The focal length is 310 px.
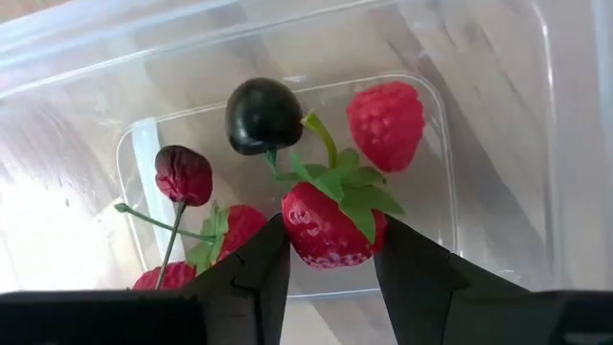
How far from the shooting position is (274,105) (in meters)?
0.102

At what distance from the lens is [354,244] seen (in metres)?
0.087

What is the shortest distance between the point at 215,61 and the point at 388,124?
7.1 centimetres

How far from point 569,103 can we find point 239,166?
0.118 m

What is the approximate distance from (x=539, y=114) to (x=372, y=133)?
60 mm

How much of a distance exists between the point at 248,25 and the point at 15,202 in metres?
0.145

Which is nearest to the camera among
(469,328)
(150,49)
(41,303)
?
(41,303)

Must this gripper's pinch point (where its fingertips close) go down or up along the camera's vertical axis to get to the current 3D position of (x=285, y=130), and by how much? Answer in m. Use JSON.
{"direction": "up", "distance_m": 0.034}

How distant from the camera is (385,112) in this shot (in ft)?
0.308

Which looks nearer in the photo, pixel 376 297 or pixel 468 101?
pixel 468 101

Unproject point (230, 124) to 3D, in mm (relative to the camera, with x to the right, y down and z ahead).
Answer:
(-27, -18, 105)

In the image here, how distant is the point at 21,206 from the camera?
0.152 meters

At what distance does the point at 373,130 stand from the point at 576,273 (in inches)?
3.68

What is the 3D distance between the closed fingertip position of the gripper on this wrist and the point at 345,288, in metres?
0.034

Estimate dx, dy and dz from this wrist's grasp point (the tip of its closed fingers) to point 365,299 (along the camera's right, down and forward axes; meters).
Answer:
(0.013, 0.032, 0.019)

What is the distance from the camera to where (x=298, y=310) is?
135mm

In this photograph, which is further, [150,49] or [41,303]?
[150,49]

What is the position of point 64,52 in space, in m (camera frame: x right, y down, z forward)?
(-0.104, -0.052, 0.130)

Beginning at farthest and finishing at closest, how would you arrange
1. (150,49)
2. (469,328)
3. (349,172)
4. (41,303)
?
(150,49) → (349,172) → (469,328) → (41,303)

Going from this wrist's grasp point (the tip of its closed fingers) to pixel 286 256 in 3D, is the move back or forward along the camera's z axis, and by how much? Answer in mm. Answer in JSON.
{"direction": "back", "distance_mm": 19}

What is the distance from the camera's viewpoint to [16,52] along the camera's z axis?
0.442ft

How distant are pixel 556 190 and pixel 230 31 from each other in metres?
0.131

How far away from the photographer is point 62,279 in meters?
0.156

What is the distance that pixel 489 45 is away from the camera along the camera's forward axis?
0.337 feet

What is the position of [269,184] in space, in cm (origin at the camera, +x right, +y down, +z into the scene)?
(-1.5, 0.3, 12.3)

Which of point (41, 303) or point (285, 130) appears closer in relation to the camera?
point (41, 303)

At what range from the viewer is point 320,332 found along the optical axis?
0.136 m
